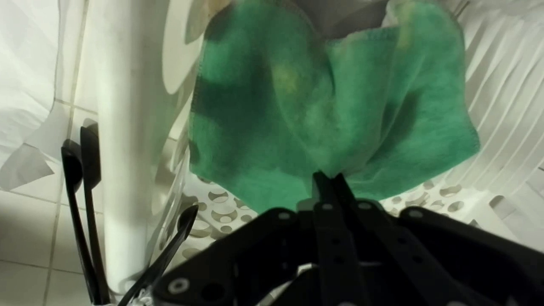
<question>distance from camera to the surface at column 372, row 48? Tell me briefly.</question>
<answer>16.3 cm from the camera.</answer>
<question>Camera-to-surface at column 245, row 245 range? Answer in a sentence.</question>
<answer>I'd estimate 10.2 cm.</answer>
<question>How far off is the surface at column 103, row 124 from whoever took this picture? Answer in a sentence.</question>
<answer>I'd say 11.9 cm.</answer>
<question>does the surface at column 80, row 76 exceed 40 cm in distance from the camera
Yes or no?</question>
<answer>No.</answer>
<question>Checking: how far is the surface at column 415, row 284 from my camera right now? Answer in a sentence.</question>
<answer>I'd estimate 7.8 cm.</answer>
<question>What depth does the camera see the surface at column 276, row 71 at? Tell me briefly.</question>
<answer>Estimated at 17.1 cm.</answer>
